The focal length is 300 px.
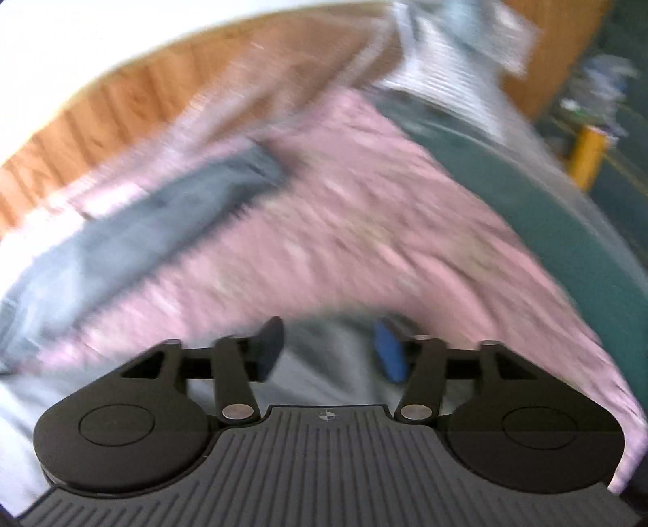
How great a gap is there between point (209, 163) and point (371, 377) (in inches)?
16.74

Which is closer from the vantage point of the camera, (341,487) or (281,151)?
(341,487)

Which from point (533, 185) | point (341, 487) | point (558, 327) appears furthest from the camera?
point (533, 185)

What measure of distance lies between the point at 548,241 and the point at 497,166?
0.497 ft

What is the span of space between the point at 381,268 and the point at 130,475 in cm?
31.5

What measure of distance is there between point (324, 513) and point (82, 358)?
1.388 ft

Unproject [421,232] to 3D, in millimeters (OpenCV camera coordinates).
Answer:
(111, -50, 358)

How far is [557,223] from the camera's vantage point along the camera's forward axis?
1.126ft

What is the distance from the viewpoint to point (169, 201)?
0.45 m

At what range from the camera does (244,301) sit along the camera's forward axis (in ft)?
1.07

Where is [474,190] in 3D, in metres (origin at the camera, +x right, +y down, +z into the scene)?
(0.206, -0.119, 0.388)

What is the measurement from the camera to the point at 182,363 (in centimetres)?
7.9

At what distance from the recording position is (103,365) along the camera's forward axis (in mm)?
283

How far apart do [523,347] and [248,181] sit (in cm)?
43.4

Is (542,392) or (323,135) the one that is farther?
(323,135)

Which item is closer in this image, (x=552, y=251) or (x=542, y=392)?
(x=542, y=392)

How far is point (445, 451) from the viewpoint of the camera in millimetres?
47

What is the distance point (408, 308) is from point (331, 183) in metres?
0.23

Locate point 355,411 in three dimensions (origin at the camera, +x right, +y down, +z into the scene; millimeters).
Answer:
(5, 30, 61)

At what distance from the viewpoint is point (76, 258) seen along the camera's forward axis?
40.1 centimetres

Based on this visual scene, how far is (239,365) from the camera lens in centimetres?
7.9

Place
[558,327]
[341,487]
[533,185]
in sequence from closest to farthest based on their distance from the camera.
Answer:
1. [341,487]
2. [558,327]
3. [533,185]

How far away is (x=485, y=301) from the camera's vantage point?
0.962ft
